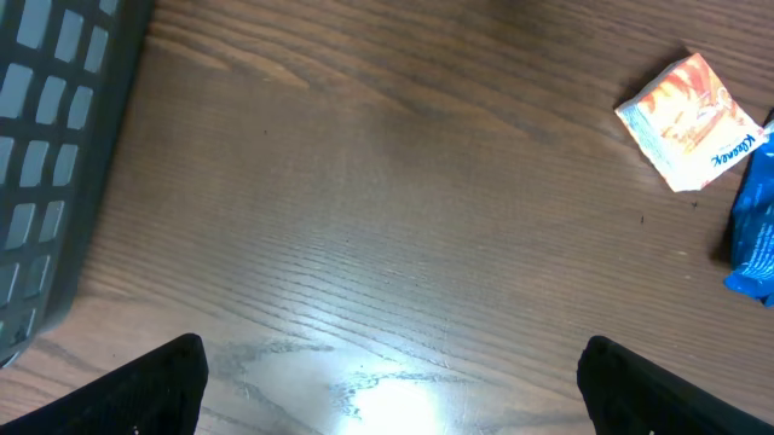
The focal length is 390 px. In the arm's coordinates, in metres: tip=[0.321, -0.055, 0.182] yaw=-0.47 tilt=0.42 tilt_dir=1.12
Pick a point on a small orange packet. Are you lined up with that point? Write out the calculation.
Small orange packet: at (694, 132)
Spot straight below the gripper: (390, 254)
Gap right in the image ~ 0.196 m
Gap up in the image ~ 0.085 m
Image right, in the arm's axes = (cos(yaw), sin(yaw)) = (cos(-0.47), sin(-0.47)) = (0.892, -0.453)
Image up, in the arm's axes = (-sin(yaw), cos(yaw)) = (0.453, 0.892)
Move = gap right * image right + gap up * image up = 0.196 * (0.892, -0.453) + 0.085 * (0.453, 0.892) = (0.213, -0.013) m
Target = tip + move = (0.321, -0.055) + (0.213, -0.013) = (0.534, -0.068) m
Length of the move = sqrt(0.213**2 + (-0.013)**2) = 0.213 m
Lined up (within 0.02 m)? 0.213 >= 0.02, so no
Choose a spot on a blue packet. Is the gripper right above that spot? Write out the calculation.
Blue packet: at (751, 278)
Spot straight below the gripper: (390, 254)
Gap right in the image ~ 0.256 m
Gap up in the image ~ -0.014 m
Image right, in the arm's axes = (cos(yaw), sin(yaw)) = (cos(-0.47), sin(-0.47)) = (0.892, -0.453)
Image up, in the arm's axes = (-sin(yaw), cos(yaw)) = (0.453, 0.892)
Move = gap right * image right + gap up * image up = 0.256 * (0.892, -0.453) + (-0.014) * (0.453, 0.892) = (0.222, -0.128) m
Target = tip + move = (0.321, -0.055) + (0.222, -0.128) = (0.543, -0.183) m
Length of the move = sqrt(0.222**2 + (-0.128)**2) = 0.256 m
Lined up (within 0.02 m)? 0.256 >= 0.02, so no
